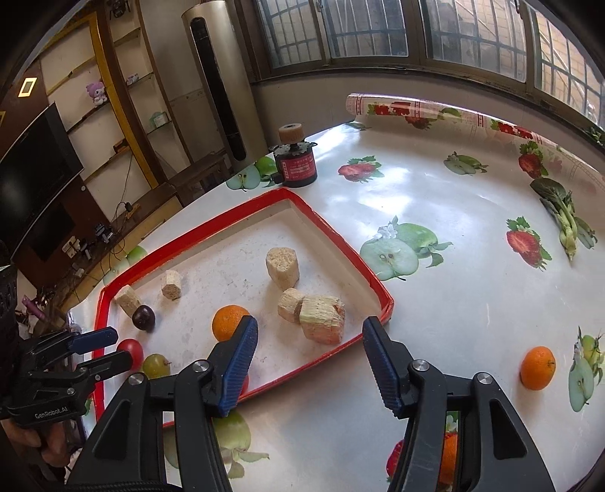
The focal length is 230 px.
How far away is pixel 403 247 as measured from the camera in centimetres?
22.5

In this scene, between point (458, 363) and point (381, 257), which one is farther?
point (381, 257)

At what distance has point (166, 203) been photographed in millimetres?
1465

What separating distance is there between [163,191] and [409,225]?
1.892 m

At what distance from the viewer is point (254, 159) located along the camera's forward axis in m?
1.855

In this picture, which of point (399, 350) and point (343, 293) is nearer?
point (399, 350)

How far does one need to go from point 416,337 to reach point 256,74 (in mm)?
2160

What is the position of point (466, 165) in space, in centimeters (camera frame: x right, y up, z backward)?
(27.8, 16.6, -31.5)

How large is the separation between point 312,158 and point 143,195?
199.9 cm

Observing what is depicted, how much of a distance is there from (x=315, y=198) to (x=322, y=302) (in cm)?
18.4

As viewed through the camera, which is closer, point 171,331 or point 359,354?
point 359,354

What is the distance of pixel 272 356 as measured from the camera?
0.174 meters

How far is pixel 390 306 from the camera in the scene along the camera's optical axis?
0.507 feet

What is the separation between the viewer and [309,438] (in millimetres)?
128

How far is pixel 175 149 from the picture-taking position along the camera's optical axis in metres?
1.590

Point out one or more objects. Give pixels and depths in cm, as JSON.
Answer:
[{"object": "beige chunk", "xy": [321, 319], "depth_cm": 15.5}]

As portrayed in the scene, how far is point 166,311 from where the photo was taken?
221 mm

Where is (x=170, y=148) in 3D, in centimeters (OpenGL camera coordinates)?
(-117.3, 95.3, -155.9)
